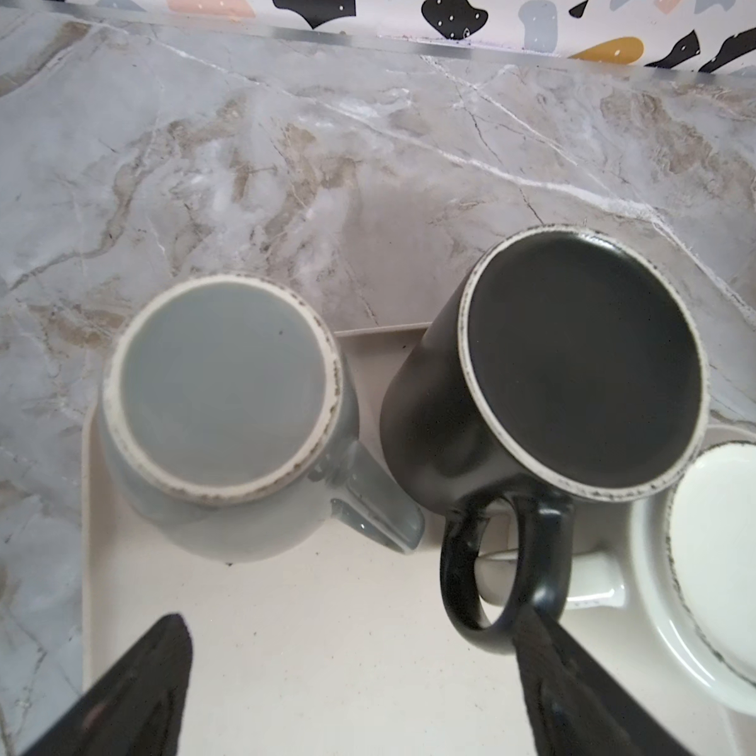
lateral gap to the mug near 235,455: left: 27 millimeters
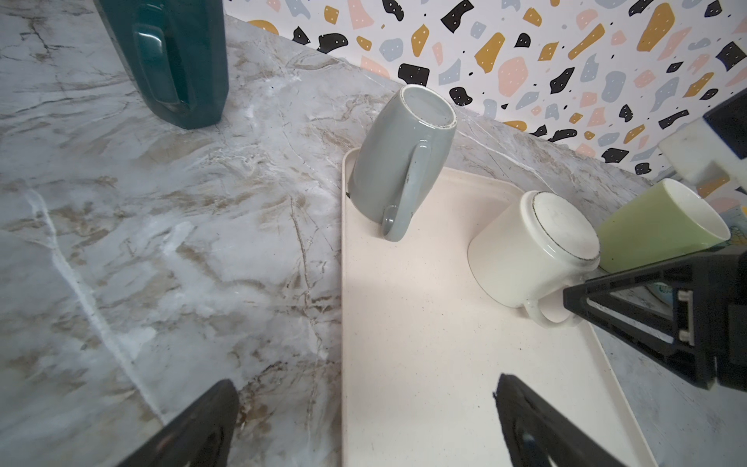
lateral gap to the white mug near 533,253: right: 134 millimeters
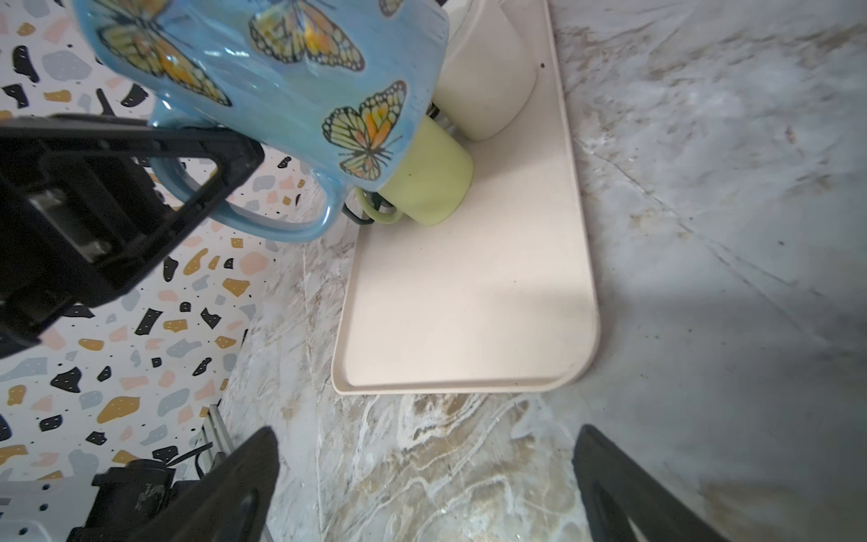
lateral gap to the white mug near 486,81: right: 45 millimeters
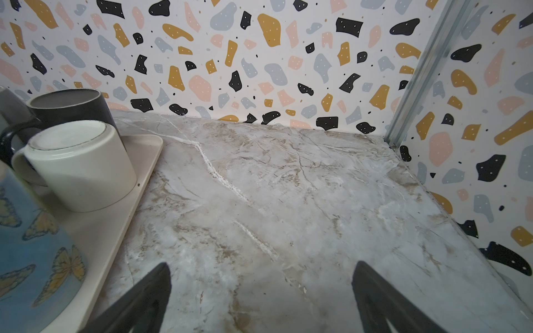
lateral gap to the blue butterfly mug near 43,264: left: 169 millimeters
